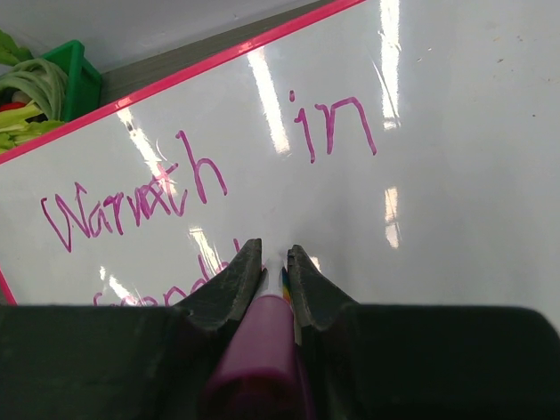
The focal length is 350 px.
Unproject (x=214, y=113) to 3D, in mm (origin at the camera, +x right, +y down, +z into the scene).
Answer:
(-38, -55, 200)

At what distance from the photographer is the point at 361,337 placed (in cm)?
3.3

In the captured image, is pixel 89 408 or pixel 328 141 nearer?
pixel 89 408

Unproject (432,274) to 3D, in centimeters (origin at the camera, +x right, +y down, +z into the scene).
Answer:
(8.5, 3.6, 19.4)

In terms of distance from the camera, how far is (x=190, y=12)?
1.701 ft

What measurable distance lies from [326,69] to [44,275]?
23.3 centimetres

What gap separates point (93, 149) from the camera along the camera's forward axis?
217 mm

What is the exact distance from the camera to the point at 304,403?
0.062 meters

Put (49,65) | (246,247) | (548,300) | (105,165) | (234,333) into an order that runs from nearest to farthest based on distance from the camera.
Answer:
(234,333) < (246,247) < (548,300) < (105,165) < (49,65)

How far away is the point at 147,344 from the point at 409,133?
179 millimetres

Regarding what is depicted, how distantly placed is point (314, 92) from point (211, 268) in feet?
0.398

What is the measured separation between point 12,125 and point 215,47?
29.2cm

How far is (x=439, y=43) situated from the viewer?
0.570ft

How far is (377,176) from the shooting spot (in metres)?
0.191

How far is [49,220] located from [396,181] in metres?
0.225

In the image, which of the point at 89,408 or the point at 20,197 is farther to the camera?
the point at 20,197

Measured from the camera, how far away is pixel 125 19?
1.720 ft

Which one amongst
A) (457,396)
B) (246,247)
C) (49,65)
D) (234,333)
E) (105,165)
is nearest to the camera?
(457,396)

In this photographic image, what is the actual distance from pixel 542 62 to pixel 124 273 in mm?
266

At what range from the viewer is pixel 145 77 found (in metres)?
0.527

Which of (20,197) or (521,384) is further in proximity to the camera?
(20,197)

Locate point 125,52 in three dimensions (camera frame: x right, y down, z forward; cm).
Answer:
(-25.9, -26.2, 57.7)

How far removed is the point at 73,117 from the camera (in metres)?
0.462
